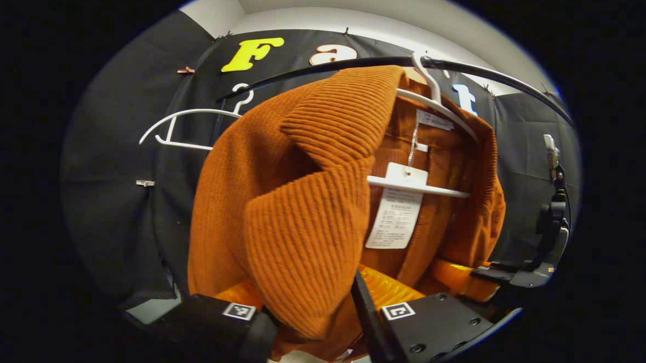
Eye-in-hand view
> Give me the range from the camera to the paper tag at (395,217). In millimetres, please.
roughly 148 millimeters
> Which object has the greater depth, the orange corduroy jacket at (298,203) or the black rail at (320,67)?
the black rail
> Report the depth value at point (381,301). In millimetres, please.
roughly 66 millimeters
